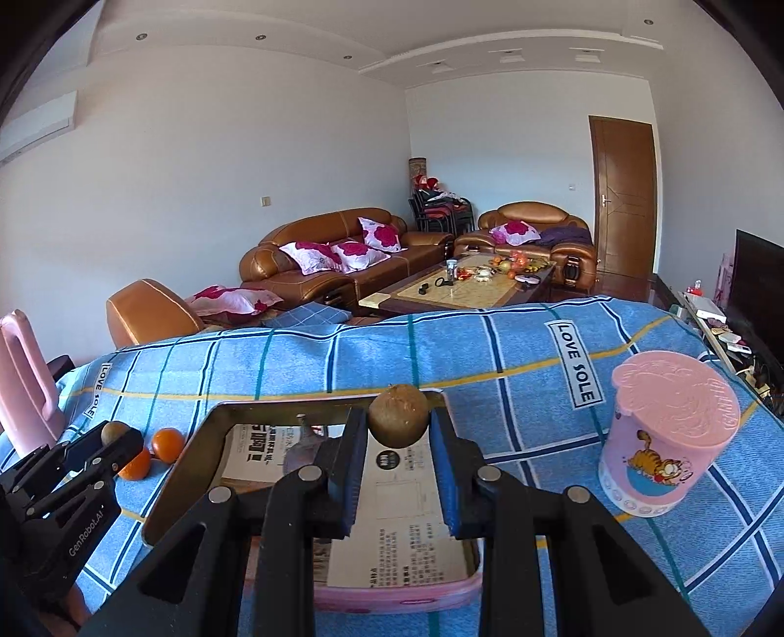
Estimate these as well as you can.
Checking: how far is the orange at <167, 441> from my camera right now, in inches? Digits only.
8.4
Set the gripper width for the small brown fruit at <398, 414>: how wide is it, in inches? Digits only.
0.9
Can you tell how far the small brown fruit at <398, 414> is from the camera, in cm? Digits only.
11.3
